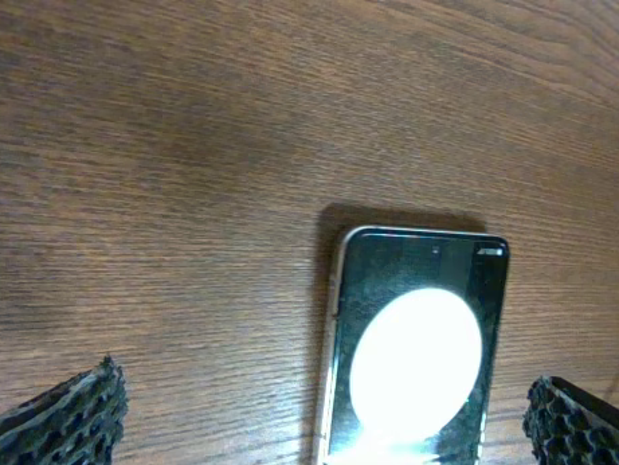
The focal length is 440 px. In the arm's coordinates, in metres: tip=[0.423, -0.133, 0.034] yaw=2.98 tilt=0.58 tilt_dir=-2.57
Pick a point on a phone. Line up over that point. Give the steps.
Phone: at (416, 294)
Going straight down, the gripper lands at: (269, 340)
Error right in the image: about 0.050 m
Error up in the image: about 0.012 m
Image right, in the arm's axes = (cos(yaw), sin(yaw)) = (cos(2.98), sin(2.98)) = (-0.987, 0.161)
Image up, in the arm's axes = (-sin(yaw), cos(yaw)) = (-0.161, -0.987)
Move = error right * image right + error up * image up = 0.050 * (-0.987, 0.161) + 0.012 * (-0.161, -0.987) = (-0.051, -0.004) m
Target = tip + move = (0.423, -0.133) + (-0.051, -0.004) = (0.372, -0.137) m
Length of the move = sqrt((-0.051)^2 + (-0.004)^2) = 0.051 m
Already lined up (within 0.02 m)? 0.051 >= 0.02, so no
